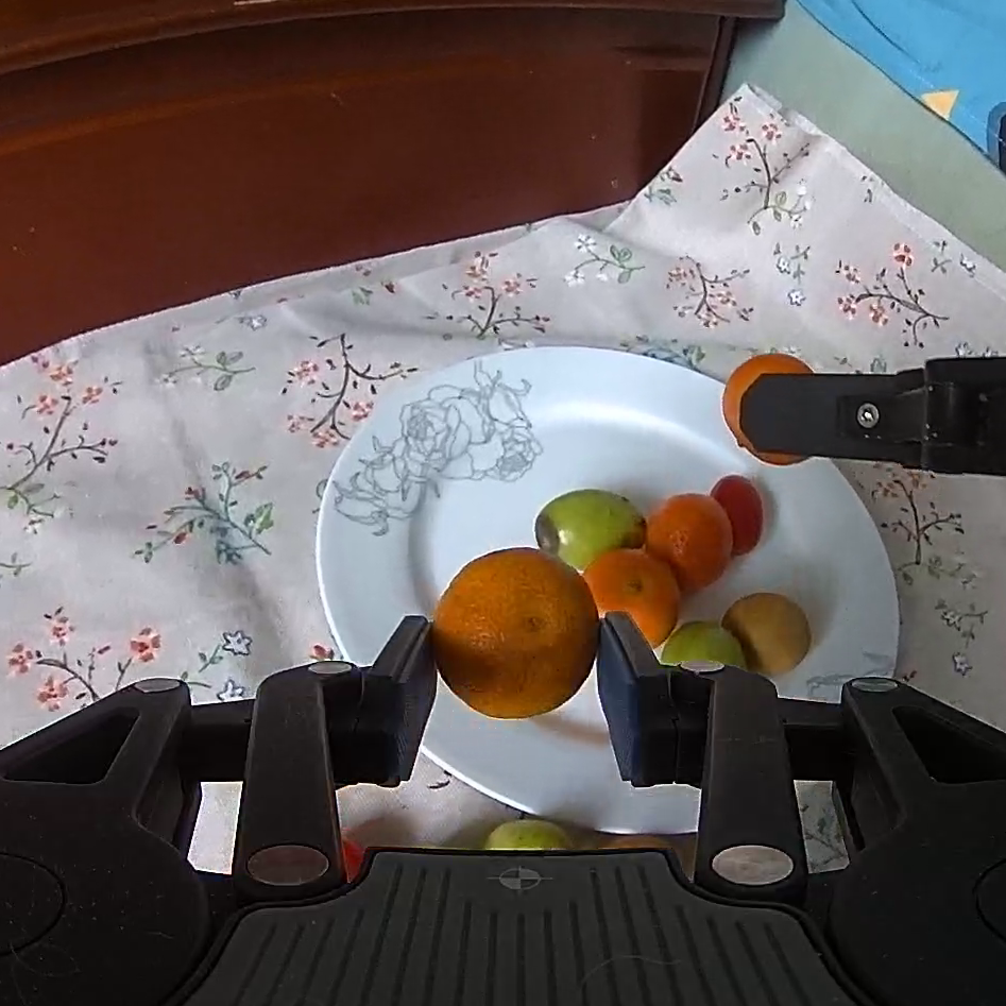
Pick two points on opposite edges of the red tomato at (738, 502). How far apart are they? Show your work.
True span ≈ 2.8 cm
Opposite edges: (729, 475), (754, 547)
Span in the image = √((754 - 729)² + (547 - 475)²) = 76 px
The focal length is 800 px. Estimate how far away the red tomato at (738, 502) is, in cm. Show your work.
Distance = focal length · true span / span in the image = 800 · 2.8 / 76 = 29.5 cm
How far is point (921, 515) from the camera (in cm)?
31.8
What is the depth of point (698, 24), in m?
0.365
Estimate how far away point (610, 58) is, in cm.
35.4
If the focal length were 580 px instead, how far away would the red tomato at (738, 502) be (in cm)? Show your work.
Distance = focal length · true span / span in the image = 580 · 2.8 / 76 = 21.4 cm
